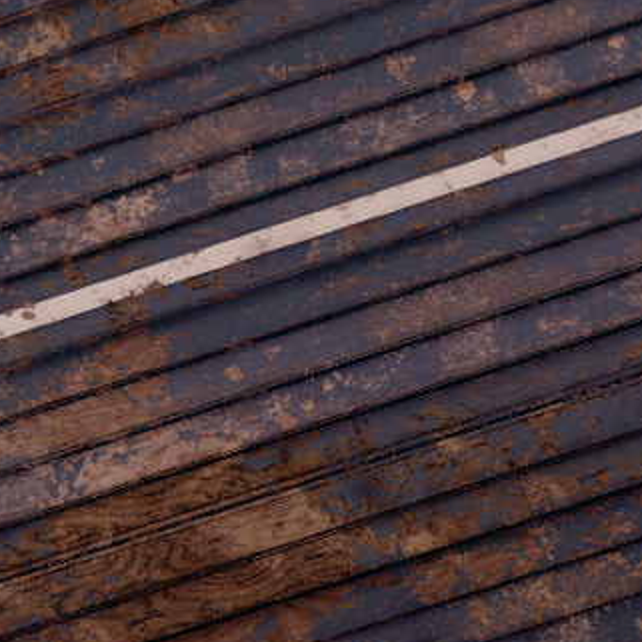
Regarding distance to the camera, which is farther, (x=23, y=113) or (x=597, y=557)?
(x=23, y=113)

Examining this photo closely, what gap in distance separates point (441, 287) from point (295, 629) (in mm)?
1567

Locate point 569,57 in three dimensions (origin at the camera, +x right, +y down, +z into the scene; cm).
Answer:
(106, -112, 271)

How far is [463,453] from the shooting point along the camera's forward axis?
2.65 metres

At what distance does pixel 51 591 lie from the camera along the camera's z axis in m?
2.73

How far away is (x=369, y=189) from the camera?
107 inches

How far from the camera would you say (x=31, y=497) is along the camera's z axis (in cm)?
276

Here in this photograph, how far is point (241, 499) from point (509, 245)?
156 cm

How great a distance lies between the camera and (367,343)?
270cm

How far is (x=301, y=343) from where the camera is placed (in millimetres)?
2725

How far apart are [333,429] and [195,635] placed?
105 centimetres

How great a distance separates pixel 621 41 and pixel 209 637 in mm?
3074

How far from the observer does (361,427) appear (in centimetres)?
270

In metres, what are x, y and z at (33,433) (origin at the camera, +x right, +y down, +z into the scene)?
(-1.22, 0.48, 2.78)

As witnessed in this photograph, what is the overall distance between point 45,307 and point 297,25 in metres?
1.61

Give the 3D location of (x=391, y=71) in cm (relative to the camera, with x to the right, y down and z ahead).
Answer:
(31, -106, 275)

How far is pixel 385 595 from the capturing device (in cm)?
265

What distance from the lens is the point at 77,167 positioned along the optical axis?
2.82m

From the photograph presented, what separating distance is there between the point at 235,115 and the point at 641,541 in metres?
2.49

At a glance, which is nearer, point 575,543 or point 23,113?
point 575,543
